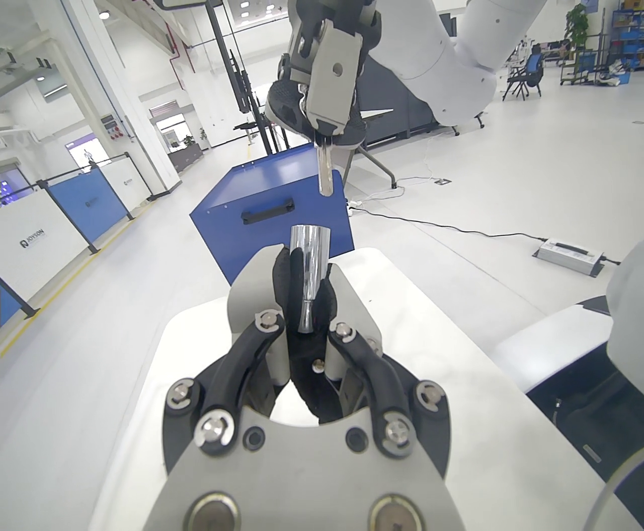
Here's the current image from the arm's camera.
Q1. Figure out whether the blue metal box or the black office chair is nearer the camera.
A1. the blue metal box

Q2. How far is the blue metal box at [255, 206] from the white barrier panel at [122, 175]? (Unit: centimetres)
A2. 584.3 cm

